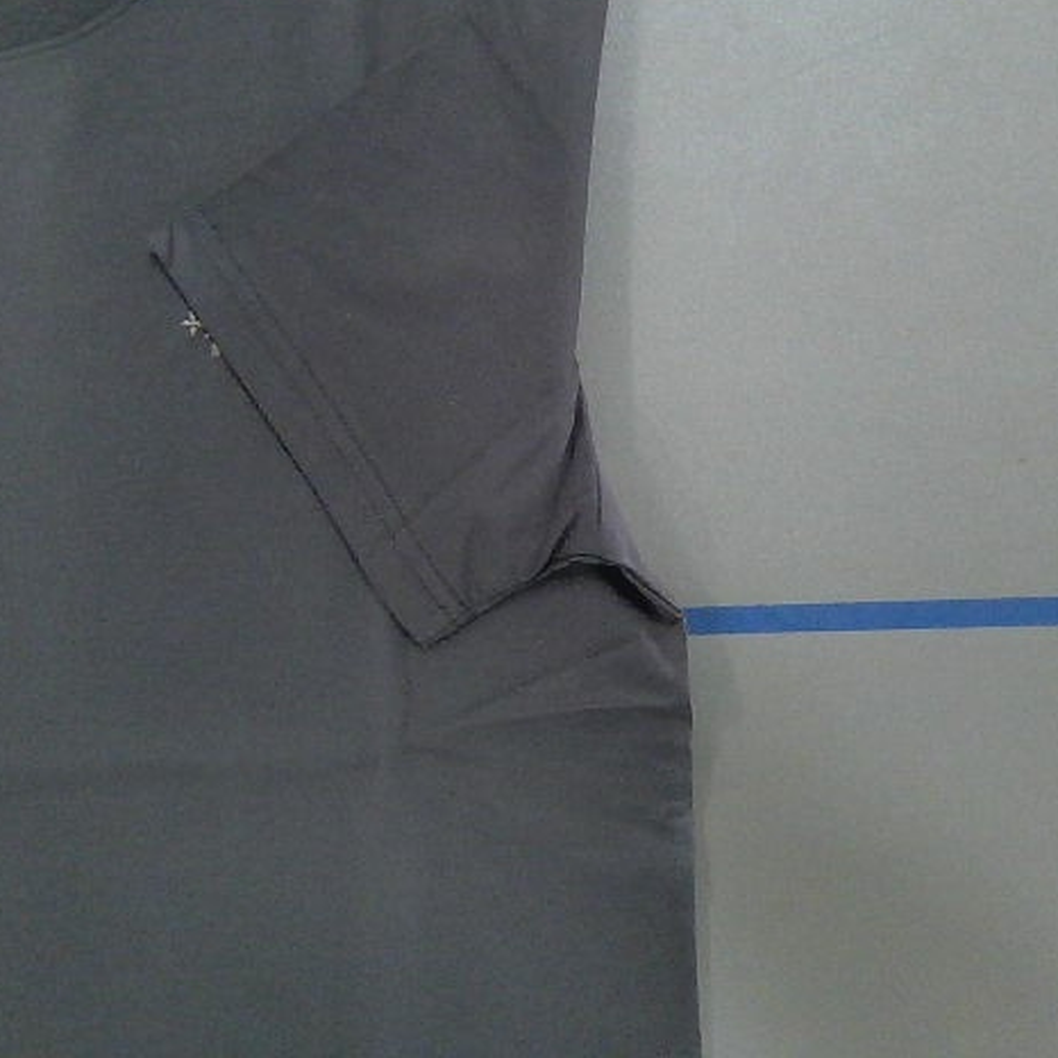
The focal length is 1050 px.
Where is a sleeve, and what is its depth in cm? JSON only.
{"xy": [380, 275], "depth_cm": 36.6}
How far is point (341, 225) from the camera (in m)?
0.367
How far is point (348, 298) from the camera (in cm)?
36.7
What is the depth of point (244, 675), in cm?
37.4
